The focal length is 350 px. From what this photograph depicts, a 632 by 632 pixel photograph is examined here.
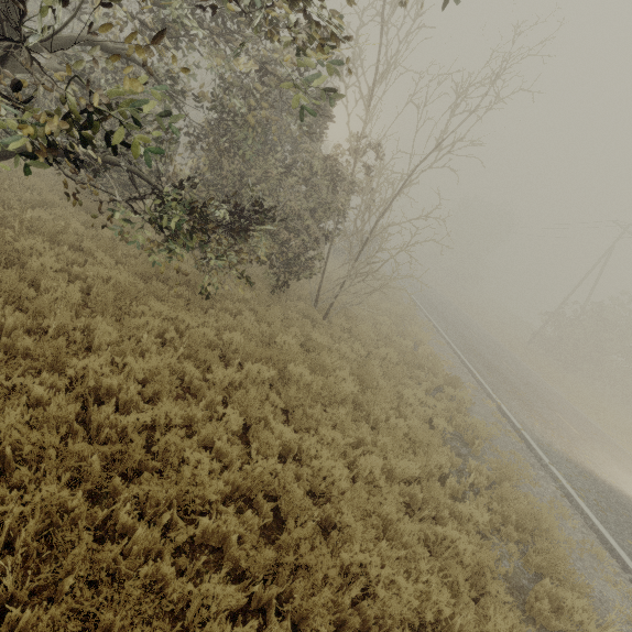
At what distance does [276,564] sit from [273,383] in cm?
381

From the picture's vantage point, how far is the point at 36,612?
9.53ft

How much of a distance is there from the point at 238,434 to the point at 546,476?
28.5 feet

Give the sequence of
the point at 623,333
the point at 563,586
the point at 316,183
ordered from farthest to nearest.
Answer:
the point at 623,333 → the point at 316,183 → the point at 563,586

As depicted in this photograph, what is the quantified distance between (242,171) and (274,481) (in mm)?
9717

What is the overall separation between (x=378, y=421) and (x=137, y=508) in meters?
5.38

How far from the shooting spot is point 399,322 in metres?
16.5

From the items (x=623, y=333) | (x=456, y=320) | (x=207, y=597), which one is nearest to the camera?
(x=207, y=597)

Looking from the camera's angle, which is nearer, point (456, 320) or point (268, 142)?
point (268, 142)

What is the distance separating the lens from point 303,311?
12436 millimetres

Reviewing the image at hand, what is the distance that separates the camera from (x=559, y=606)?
5.39 meters

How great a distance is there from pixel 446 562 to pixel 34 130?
22.7 ft

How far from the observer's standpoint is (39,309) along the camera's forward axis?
18.1ft

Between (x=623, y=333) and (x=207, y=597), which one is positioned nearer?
(x=207, y=597)

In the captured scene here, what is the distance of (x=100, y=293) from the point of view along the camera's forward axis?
647cm

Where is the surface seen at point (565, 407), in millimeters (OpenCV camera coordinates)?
(11738, 4313, 17211)

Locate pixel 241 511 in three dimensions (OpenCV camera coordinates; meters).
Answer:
(-0.98, 2.55, 4.65)

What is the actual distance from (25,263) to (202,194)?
5013mm

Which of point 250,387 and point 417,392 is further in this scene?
point 417,392

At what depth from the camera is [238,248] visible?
319 inches

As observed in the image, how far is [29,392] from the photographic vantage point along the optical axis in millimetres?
4389

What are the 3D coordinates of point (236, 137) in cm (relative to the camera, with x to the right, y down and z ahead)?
(-201, -449, 863)

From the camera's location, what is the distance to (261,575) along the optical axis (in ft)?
11.8
